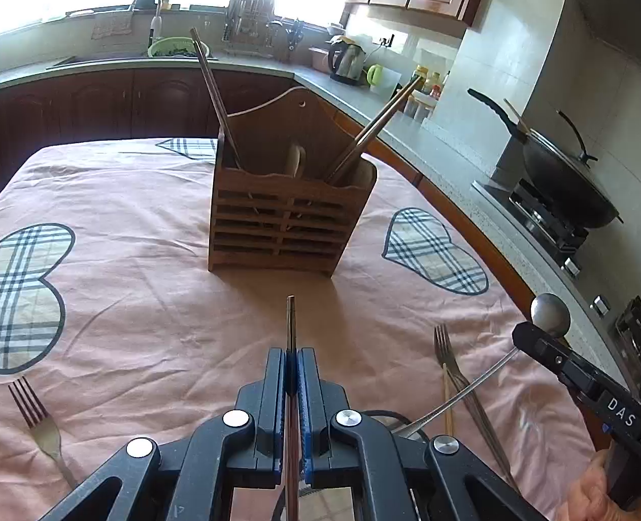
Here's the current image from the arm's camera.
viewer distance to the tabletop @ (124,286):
29 cm
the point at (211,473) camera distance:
6 cm
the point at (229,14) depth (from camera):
148 cm
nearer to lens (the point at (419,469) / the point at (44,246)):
the point at (419,469)
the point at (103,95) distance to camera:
111 cm
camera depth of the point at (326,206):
33 cm
